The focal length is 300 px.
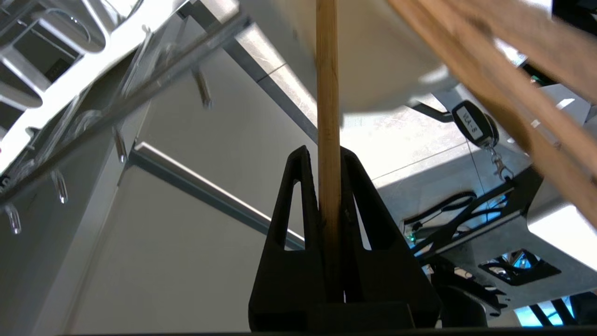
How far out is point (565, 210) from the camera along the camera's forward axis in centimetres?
24.2

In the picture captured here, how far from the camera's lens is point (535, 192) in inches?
10.61

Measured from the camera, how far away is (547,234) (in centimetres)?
26.4

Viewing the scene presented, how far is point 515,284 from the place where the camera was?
35.0 centimetres

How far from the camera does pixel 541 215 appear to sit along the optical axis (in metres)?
0.25

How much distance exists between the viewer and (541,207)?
255 millimetres

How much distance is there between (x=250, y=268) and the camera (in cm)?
42.7

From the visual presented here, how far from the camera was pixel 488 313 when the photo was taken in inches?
14.53

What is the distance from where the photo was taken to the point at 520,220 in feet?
0.90
